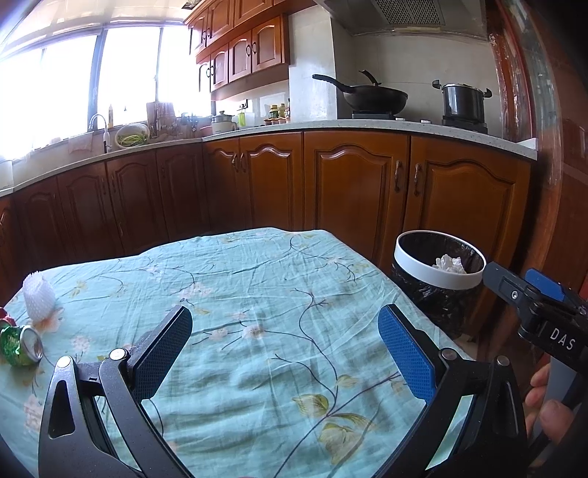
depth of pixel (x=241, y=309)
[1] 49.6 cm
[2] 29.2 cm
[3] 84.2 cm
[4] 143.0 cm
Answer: 2
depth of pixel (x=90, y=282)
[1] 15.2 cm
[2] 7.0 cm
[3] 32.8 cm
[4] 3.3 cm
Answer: 3
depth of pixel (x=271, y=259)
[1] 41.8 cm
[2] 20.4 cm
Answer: 1
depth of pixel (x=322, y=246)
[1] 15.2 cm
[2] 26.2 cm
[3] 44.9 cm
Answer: 3
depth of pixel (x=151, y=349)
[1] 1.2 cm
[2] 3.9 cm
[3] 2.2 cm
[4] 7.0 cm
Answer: 4
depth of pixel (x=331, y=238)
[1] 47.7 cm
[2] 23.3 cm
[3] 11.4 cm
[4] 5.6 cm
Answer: 1
